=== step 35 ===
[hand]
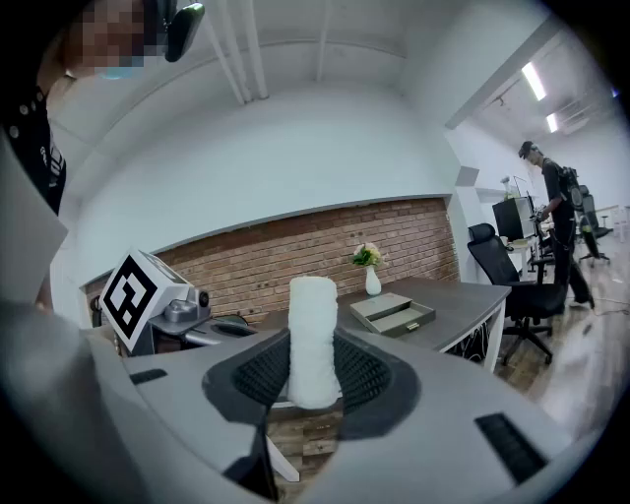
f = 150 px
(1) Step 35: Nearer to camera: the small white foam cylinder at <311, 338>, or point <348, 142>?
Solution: The small white foam cylinder at <311, 338>.
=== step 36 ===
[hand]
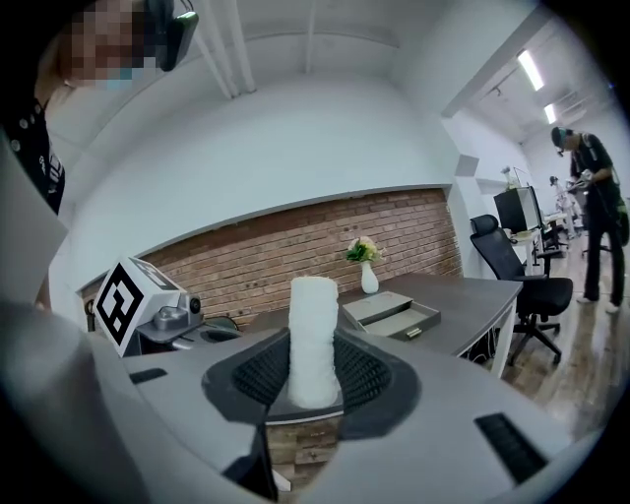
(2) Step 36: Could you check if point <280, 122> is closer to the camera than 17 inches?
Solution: No.
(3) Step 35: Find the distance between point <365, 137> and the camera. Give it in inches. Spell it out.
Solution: Forty-three inches.
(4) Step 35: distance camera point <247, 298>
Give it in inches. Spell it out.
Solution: Forty inches.
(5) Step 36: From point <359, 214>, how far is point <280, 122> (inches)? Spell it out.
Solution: Thirty-eight inches.
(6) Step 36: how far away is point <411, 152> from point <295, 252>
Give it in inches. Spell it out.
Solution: Fifty-two inches.
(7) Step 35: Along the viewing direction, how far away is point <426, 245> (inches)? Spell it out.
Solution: Forty-seven inches.
